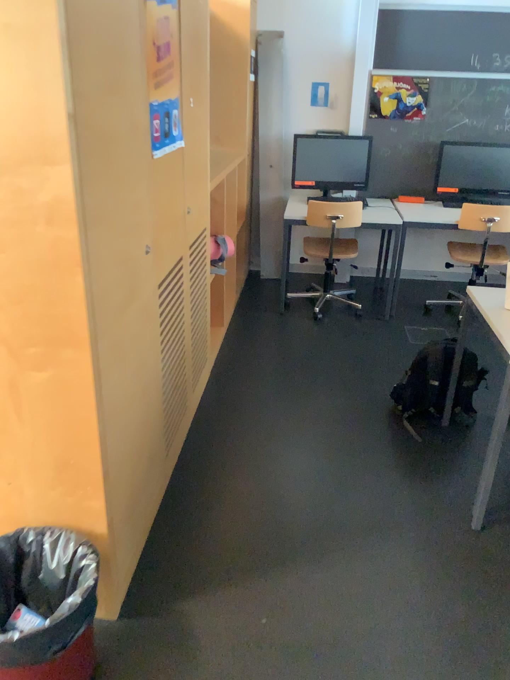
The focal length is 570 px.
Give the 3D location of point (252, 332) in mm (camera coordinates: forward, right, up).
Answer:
(3824, -11, 4)

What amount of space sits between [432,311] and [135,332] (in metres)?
3.01

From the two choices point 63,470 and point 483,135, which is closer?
point 63,470

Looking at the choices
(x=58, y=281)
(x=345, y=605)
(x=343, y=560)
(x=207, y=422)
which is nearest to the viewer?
(x=58, y=281)

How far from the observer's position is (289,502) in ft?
7.41

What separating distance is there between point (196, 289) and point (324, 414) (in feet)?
2.97

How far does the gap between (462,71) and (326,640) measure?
4.00 meters

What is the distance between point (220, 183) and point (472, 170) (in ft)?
6.62

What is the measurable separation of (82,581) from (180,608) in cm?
48

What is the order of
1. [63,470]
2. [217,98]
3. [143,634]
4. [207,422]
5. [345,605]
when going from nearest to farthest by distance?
[63,470] < [143,634] < [345,605] < [207,422] < [217,98]

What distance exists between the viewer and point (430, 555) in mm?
2027

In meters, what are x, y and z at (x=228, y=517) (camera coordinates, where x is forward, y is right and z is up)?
(2.17, -0.10, -0.71)

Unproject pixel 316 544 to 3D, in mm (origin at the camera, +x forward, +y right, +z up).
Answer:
(2053, 226, -770)

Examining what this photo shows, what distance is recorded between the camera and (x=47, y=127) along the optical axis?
1.15 m

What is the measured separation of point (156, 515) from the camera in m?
2.14

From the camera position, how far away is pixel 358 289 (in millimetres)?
4594

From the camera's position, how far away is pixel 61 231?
1.25 meters

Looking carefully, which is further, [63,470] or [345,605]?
[345,605]

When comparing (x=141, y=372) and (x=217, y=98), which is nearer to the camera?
(x=141, y=372)

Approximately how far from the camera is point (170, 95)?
2.02 meters

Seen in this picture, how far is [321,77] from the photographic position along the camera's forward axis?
4422 mm

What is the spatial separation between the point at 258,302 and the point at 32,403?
298cm

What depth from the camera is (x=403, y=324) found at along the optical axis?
159 inches
